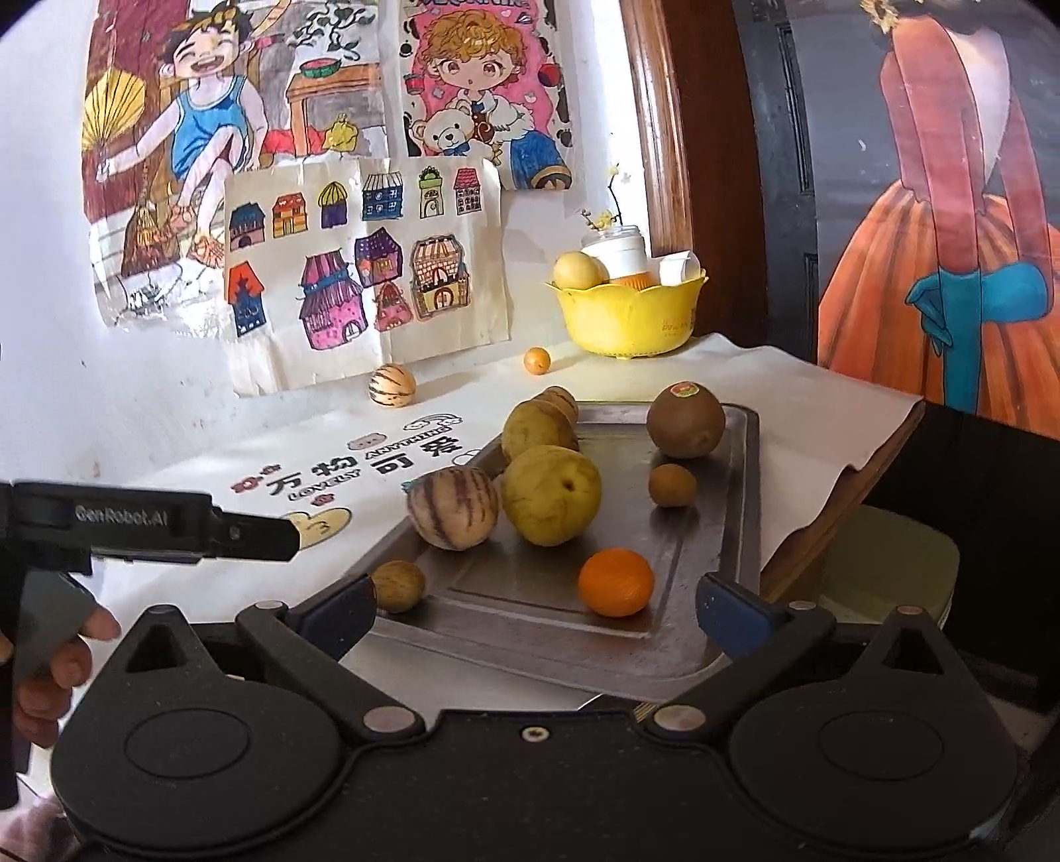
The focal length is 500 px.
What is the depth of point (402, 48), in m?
0.45
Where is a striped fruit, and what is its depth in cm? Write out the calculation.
Pixel: (452, 507)
Edge pixels: (412, 523), (498, 494)
Size in the image = √((498 − 412)² + (523 − 494)²) = 91 px
Physical size ≈ 5.1 cm
Distance = focal length × physical size ÷ size in the image = 500 × 5.1 ÷ 91 = 28.0 cm
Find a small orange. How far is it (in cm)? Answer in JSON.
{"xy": [536, 360], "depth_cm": 58.8}
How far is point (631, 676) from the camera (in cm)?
17.0
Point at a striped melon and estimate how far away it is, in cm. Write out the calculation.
Pixel: (391, 386)
Edge pixels: (368, 386), (416, 386)
Size in the image = 416 − 368 = 48 px
Physical size ≈ 5.4 cm
Distance = focal length × physical size ÷ size in the image = 500 × 5.4 ÷ 48 = 56.2 cm
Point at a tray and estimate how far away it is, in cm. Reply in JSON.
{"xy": [744, 478], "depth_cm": 28.2}
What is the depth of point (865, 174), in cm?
54.7
